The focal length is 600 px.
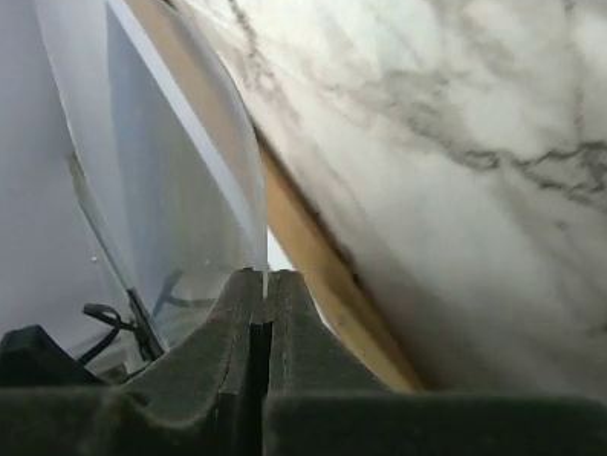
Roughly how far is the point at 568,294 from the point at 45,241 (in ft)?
2.183

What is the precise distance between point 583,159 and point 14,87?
1.870 ft

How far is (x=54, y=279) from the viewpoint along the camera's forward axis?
70.9 cm

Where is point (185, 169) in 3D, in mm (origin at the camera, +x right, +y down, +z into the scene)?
(-48, -24, 244)

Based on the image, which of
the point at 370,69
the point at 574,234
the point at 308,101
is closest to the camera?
the point at 574,234

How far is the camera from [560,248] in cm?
8.9

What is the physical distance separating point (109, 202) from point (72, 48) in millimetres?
124

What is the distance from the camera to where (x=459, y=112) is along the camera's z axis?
0.319 ft

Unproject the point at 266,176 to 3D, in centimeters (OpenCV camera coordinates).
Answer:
(-1.0, -1.4, 16.5)

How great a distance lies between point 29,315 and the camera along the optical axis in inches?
28.44

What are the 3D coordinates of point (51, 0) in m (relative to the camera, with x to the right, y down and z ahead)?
(-0.163, -0.147, 0.378)

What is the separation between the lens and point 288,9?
132mm

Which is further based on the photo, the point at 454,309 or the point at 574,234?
the point at 454,309

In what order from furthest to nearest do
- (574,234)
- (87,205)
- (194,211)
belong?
1. (87,205)
2. (194,211)
3. (574,234)

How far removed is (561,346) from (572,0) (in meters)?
0.053

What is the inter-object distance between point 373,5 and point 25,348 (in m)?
0.251

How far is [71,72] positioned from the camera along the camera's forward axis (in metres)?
0.402

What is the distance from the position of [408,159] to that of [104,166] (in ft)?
1.122

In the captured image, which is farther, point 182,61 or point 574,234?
point 182,61

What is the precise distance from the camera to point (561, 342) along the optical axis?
9.6 cm

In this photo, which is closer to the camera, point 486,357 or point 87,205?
point 486,357

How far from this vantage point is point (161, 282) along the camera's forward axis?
14.85 inches

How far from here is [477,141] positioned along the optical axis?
0.315 feet
